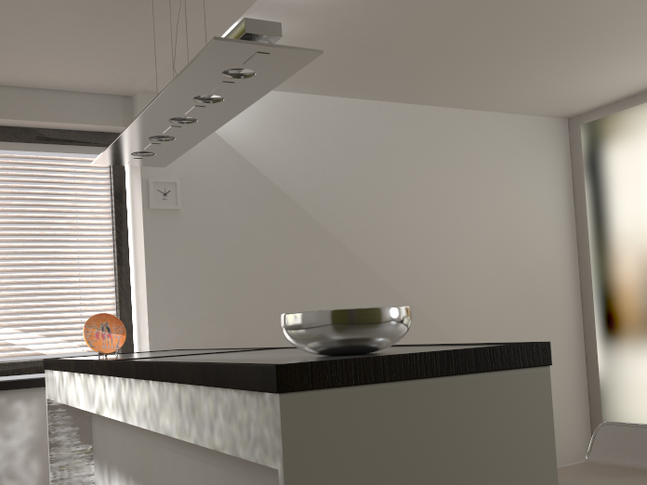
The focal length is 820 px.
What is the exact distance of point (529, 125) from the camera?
637 centimetres

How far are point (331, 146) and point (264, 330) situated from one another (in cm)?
132

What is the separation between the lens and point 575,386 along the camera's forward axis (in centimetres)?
628

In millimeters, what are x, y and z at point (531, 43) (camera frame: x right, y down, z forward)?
(1192, -1143, 4719)

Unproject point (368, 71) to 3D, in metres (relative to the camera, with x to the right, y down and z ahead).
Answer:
(0.28, -1.05, 5.11)

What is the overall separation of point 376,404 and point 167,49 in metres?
3.16

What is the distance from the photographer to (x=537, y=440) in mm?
1760

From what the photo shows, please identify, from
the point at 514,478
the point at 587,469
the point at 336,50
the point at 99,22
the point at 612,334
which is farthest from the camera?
the point at 612,334

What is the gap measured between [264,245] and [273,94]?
993 mm

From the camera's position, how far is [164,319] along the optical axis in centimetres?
494

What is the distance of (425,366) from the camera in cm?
165

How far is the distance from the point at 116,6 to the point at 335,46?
132 cm

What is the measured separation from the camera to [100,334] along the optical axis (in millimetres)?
3612

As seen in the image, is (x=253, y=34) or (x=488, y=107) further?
(x=488, y=107)

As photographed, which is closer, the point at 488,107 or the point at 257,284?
the point at 257,284

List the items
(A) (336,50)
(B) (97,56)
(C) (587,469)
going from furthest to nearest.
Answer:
(A) (336,50), (B) (97,56), (C) (587,469)

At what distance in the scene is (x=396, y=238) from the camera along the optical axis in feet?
18.8

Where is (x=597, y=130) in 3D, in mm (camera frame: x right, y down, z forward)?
(2096, -860, 6234)

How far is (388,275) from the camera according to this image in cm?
565

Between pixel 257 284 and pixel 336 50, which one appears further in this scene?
pixel 257 284

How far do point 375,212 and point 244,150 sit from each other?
0.99 meters

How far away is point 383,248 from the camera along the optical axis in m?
5.66

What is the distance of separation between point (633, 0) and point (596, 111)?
2.21 meters
